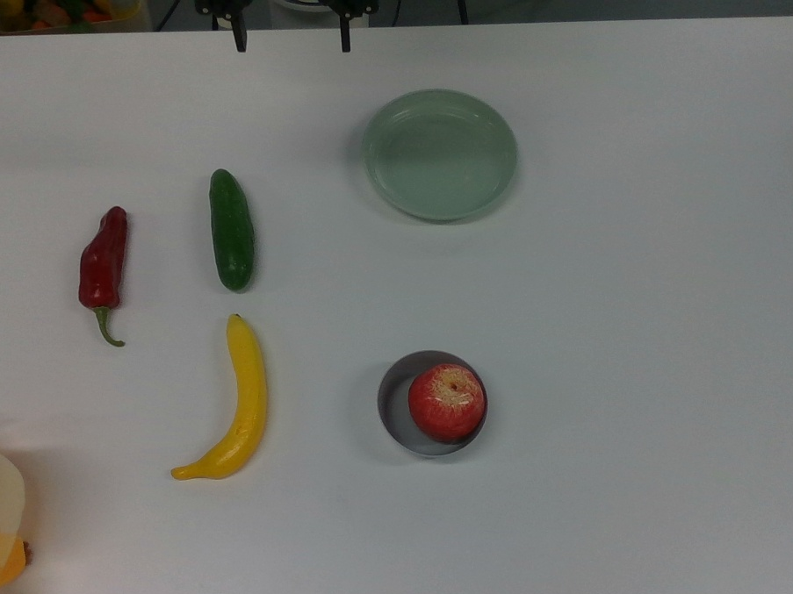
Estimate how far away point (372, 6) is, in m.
0.647
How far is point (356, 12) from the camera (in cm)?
65.9
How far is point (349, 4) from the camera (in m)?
0.652
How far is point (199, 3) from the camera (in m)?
0.645
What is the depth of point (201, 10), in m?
0.649
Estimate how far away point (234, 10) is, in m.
0.650
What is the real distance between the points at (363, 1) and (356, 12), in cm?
1.8
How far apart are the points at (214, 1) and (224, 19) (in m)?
0.016
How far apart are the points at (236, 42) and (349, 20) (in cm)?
10.3
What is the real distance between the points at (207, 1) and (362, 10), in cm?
12.7
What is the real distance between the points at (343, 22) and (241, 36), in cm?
9.4
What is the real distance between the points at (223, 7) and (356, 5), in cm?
11.0
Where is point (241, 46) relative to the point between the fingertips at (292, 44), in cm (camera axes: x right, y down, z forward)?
-4.4, 0.6, -1.0
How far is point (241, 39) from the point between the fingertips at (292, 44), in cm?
4.5
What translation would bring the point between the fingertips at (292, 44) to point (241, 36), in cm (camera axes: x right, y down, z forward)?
-4.4, -0.2, -1.4
